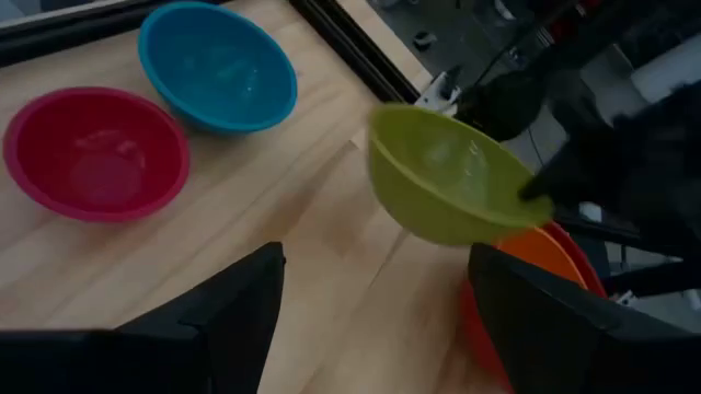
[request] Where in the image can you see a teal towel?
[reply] I don't see a teal towel.
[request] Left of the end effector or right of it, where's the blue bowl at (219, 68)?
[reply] Left, I think.
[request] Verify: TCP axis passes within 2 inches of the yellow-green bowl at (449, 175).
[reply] No
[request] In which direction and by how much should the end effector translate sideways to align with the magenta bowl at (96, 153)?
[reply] My estimate is 9.0 inches left.
